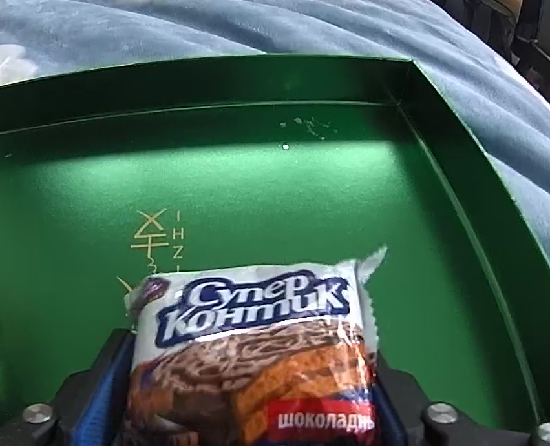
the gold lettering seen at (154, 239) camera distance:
15.8 cm
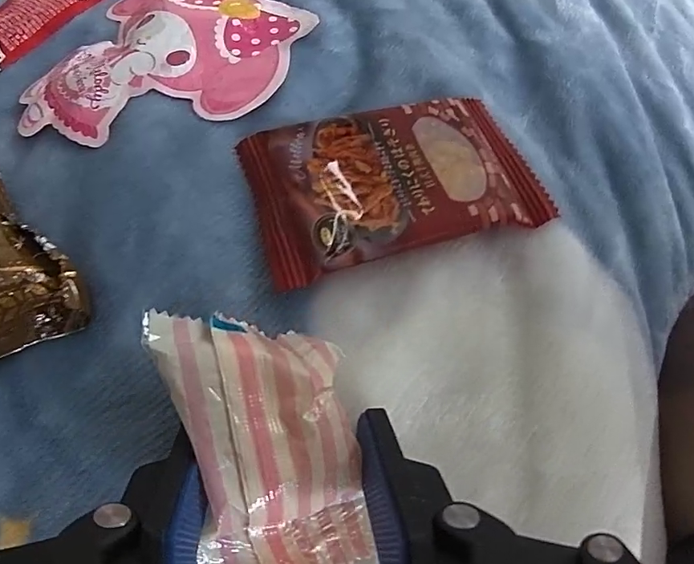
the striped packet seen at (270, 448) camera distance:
10.0 cm
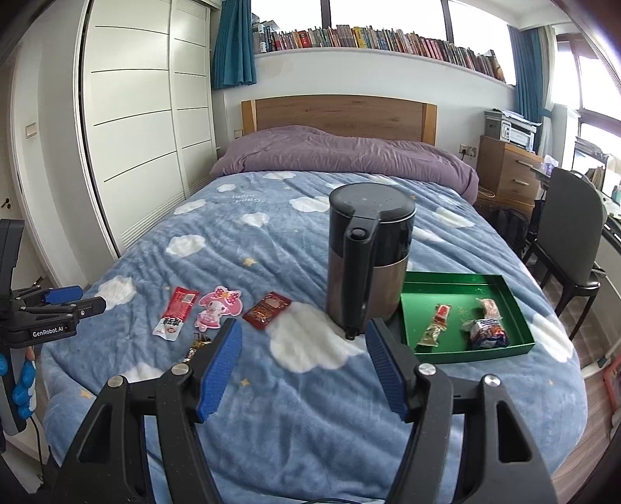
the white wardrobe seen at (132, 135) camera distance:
90.8 cm
